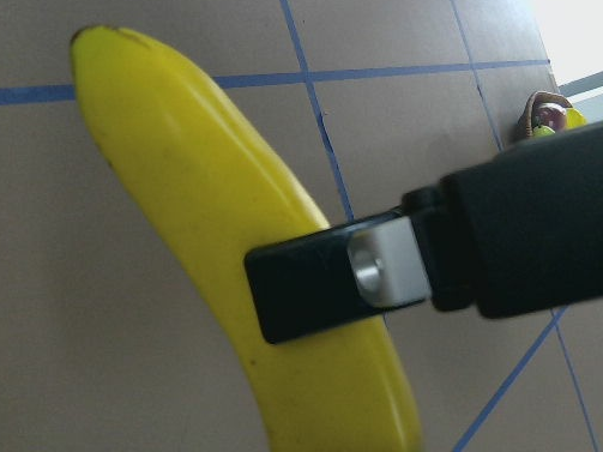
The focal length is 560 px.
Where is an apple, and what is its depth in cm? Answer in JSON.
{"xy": [548, 113], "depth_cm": 87.1}
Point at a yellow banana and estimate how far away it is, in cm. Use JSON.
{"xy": [215, 191], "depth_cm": 15.4}
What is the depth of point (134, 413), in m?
0.329
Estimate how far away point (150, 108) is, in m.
0.155
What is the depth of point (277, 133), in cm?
48.2
